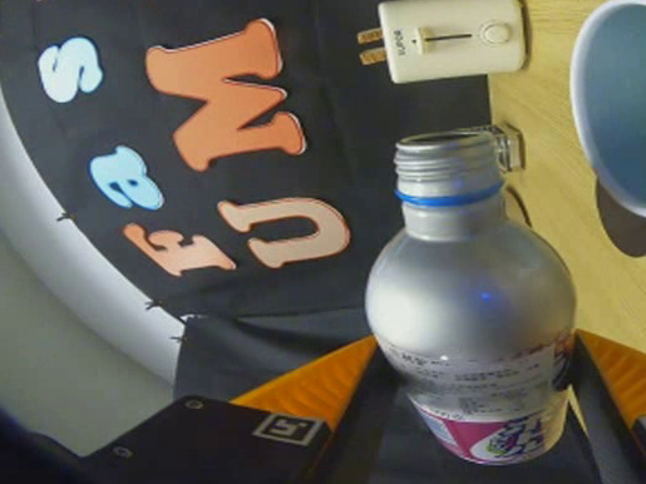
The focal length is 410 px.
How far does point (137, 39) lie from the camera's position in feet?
2.349

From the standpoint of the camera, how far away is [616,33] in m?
0.085

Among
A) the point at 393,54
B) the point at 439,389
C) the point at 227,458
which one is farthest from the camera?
the point at 393,54

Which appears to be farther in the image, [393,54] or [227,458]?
[393,54]

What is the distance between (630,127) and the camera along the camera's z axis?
0.358 feet

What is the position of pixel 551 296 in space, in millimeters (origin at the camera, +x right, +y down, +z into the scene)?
(57, 18, 93)

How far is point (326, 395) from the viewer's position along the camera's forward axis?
104 millimetres

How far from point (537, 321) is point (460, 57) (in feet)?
1.300

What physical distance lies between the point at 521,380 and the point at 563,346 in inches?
0.67

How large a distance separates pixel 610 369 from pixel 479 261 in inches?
2.08

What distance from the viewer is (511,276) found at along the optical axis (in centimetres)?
9.3

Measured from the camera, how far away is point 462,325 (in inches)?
3.72

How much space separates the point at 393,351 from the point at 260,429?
48 millimetres

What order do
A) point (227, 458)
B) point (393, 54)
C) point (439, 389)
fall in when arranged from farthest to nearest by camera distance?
1. point (393, 54)
2. point (439, 389)
3. point (227, 458)

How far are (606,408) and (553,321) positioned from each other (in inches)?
1.21

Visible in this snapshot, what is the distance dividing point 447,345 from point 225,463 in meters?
0.063

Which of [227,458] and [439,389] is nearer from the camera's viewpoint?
[227,458]

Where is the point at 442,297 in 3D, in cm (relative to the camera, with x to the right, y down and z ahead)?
(2.8, 1.6, 9.7)

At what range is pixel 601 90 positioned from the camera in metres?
0.108

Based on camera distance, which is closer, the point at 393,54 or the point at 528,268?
the point at 528,268

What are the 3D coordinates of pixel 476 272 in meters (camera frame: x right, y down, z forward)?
(0.037, 0.009, 0.095)

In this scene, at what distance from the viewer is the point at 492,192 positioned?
0.310 feet

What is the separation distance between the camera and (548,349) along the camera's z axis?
9.5cm
